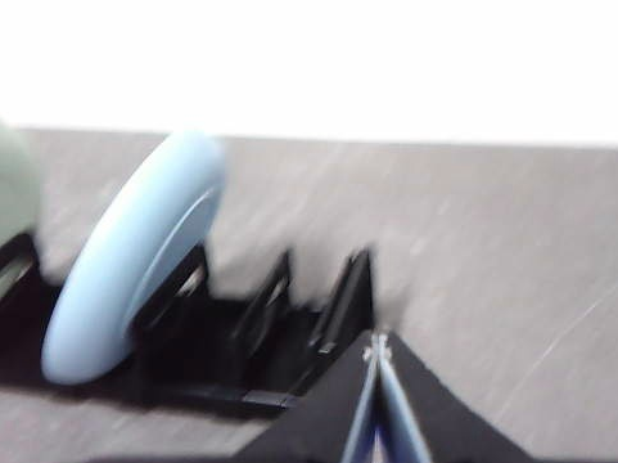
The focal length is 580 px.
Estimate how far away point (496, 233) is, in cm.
59.4
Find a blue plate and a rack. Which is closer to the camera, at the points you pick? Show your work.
Blue plate: at (131, 255), depth ≈ 33.4 cm
Rack: at (278, 337), depth ≈ 46.6 cm
Depths: 33.4 < 46.6
Closer to the camera: blue plate
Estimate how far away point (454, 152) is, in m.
0.762
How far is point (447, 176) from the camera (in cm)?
70.6
